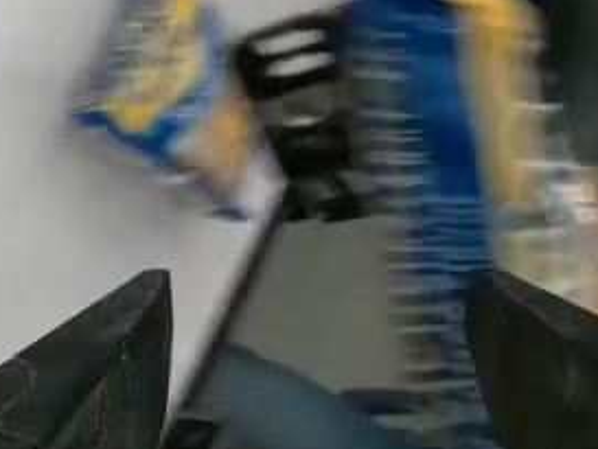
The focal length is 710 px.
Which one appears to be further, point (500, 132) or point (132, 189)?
point (132, 189)

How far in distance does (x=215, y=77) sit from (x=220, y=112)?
21 millimetres

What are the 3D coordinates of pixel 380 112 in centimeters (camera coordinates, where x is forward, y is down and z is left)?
(12.5, -2.0, -1.4)

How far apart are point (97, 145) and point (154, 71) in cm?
5.1

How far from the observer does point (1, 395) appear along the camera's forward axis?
6.5cm

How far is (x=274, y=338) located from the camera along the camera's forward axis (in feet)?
1.532

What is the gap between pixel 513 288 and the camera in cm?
9.7

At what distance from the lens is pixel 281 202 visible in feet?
1.620

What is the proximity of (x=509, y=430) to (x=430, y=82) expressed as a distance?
0.196 ft

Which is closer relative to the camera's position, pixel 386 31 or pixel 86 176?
pixel 386 31

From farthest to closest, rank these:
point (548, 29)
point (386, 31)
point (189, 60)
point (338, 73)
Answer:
point (189, 60)
point (338, 73)
point (548, 29)
point (386, 31)

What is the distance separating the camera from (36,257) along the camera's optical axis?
0.338m

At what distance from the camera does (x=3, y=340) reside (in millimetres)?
318

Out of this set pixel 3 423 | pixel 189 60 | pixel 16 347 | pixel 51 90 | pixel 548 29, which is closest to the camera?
pixel 3 423

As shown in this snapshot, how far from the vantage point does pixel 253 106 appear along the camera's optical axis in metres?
0.247

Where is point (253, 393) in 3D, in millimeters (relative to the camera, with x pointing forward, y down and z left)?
(426, 99, 28)

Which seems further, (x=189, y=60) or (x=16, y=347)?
(x=189, y=60)

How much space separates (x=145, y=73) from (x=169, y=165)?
2.00 inches

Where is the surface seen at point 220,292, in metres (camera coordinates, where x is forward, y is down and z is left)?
(0.433, 0.041, 0.049)

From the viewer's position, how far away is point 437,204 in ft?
0.413

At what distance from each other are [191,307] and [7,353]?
117 millimetres

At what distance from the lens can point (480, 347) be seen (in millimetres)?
102

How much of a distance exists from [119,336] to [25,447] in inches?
0.89
